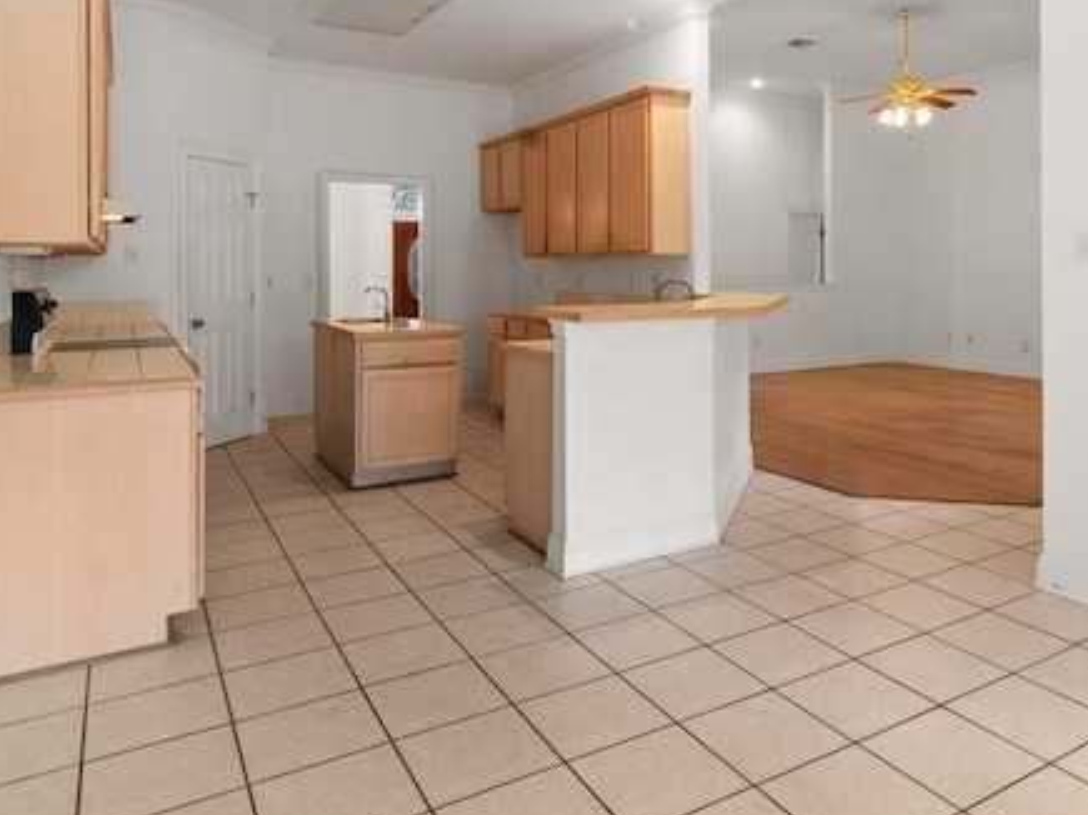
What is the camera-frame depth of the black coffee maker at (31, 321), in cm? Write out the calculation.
Opposite edges: (29, 288), (29, 354)
Real span across the line of sight ≈ 26.9 cm
Span in pixels = 354 − 288 = 66 px
Focal length ≈ 890 px
Depth = focal length × real span / span in pixels = 890 × 26.9 / 66 = 362.7 cm
